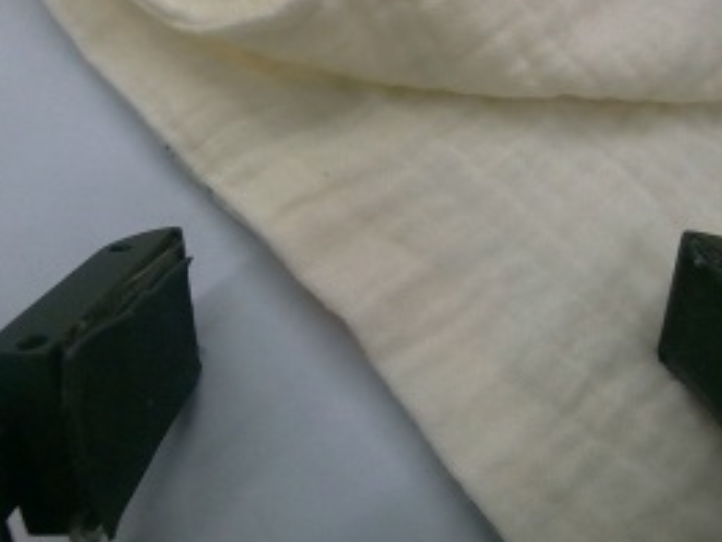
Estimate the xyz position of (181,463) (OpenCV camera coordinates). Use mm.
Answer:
(-28, 30, 95)

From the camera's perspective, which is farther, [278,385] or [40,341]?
[278,385]

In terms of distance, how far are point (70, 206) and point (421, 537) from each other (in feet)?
0.288

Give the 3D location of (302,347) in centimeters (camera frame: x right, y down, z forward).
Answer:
(-1.0, 1.3, 10.3)

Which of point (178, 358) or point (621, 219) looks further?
point (621, 219)

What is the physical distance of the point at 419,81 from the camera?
0.121 m

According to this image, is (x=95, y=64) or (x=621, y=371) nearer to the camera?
(x=621, y=371)

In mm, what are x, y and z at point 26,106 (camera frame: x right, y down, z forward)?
(-70, -34, 128)

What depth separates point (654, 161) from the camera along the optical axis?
0.117 m

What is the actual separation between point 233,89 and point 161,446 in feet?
0.238

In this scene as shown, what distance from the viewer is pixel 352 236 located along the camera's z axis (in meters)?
0.112

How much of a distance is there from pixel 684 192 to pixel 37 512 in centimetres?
11.6

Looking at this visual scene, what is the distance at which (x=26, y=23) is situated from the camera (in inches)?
5.47

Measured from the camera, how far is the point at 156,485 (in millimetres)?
94

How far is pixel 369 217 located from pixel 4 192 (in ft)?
0.232

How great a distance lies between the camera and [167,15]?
12.8 centimetres

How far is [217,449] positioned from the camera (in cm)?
9.6

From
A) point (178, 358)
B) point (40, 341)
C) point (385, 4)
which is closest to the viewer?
point (40, 341)

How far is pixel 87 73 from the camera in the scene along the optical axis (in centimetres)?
13.2

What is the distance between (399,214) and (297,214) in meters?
0.019

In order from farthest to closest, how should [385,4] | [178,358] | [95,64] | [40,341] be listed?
[95,64] > [385,4] > [178,358] > [40,341]

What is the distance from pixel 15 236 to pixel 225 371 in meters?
0.049

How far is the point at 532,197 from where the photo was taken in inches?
4.49
